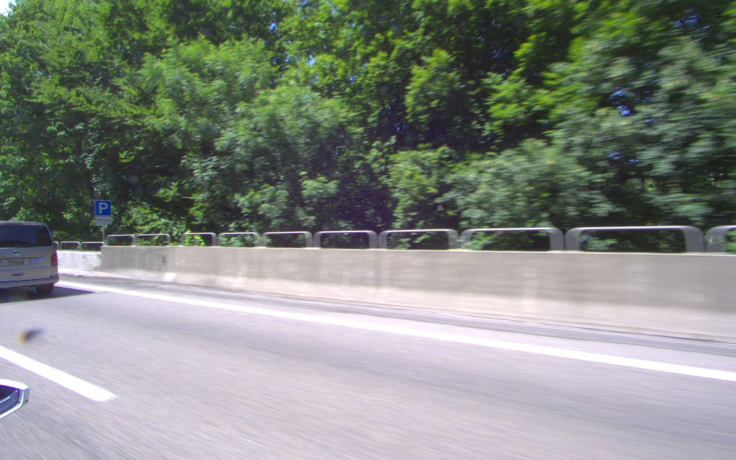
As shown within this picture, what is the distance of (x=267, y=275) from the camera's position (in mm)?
10288

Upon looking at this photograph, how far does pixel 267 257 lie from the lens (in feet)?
34.1

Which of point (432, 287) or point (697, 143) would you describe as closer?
point (432, 287)

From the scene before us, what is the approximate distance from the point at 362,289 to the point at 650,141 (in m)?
8.48

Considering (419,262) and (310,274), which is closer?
(419,262)

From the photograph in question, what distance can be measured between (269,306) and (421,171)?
1114 centimetres

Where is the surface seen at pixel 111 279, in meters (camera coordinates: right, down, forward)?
(-9.23, 1.73, 13.95)

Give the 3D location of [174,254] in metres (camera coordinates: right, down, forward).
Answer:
(-6.32, 0.78, 12.70)

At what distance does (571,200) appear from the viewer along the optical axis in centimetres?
1004

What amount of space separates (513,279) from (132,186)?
2391cm

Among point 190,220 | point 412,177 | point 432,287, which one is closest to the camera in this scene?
point 432,287

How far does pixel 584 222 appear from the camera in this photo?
12.9m

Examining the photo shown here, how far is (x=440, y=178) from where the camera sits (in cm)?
1665

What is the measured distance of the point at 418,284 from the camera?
26.2ft

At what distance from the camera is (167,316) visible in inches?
298

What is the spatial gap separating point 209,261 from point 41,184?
2847 cm

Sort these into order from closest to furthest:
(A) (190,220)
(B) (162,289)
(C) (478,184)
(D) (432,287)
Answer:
(D) (432,287) → (B) (162,289) → (C) (478,184) → (A) (190,220)

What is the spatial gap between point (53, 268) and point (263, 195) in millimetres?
6803

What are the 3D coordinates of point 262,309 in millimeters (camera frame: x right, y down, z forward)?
(-2246, 1631, 8214)

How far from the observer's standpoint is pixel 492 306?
7.03 meters

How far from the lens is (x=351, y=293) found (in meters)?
8.71

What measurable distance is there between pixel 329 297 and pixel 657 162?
9002 millimetres
